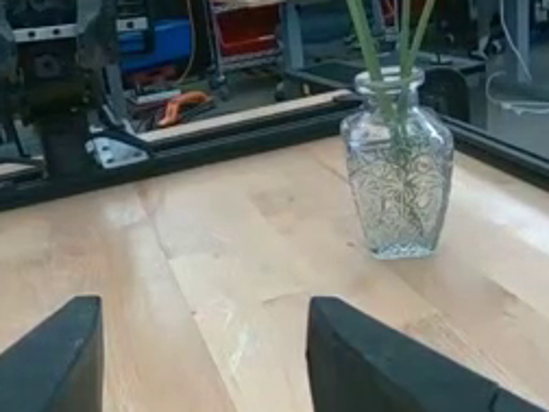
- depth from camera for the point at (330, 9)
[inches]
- 137.9 in
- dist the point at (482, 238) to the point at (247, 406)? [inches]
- 9.4 in
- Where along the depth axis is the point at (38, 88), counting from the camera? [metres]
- 0.676 m
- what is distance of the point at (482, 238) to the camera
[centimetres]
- 53.9 cm
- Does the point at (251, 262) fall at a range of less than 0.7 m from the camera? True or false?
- true
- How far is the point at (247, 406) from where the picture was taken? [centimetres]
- 38.4 cm
